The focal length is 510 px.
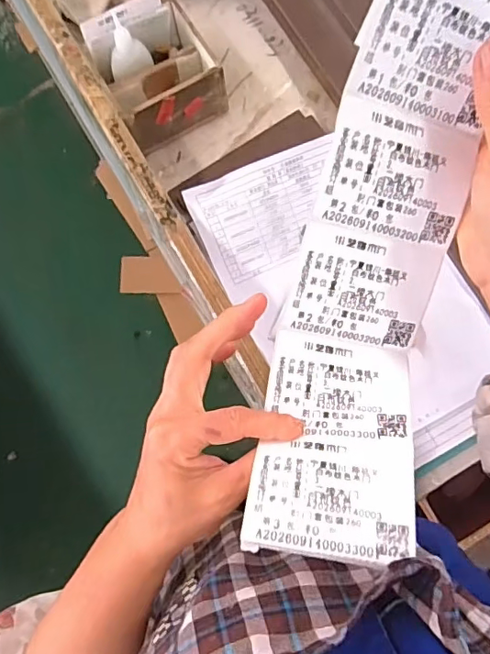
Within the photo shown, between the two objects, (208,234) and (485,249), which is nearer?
(485,249)

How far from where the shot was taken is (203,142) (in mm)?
558

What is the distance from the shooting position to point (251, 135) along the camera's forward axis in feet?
1.839

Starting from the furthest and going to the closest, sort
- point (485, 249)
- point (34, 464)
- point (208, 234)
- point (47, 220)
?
1. point (47, 220)
2. point (34, 464)
3. point (208, 234)
4. point (485, 249)

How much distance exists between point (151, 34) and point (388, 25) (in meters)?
0.355

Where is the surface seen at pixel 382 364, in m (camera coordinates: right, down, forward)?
(0.082, 0.023, 0.301)

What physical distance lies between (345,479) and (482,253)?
13.5 centimetres

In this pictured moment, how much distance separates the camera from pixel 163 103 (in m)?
0.506

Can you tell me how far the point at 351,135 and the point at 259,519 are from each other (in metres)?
0.196

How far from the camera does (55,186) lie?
5.134ft

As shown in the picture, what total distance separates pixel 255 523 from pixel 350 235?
0.158 metres

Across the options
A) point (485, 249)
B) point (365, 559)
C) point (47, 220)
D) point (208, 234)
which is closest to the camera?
point (365, 559)

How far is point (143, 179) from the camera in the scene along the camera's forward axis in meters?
0.472

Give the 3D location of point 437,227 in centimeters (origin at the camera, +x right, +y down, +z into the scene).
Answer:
(10.6, -5.5, 28.3)

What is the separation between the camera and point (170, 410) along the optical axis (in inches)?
11.02

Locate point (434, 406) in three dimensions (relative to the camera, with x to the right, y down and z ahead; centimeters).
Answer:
(17.5, 7.4, 46.4)

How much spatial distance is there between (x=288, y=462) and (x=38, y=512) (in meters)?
1.333

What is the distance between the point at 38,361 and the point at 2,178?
54.4 cm

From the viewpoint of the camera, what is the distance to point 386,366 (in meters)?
0.301

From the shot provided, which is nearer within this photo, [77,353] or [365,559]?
[365,559]

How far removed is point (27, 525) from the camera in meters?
1.356

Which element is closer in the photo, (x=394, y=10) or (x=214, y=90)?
(x=394, y=10)

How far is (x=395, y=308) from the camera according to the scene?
295mm
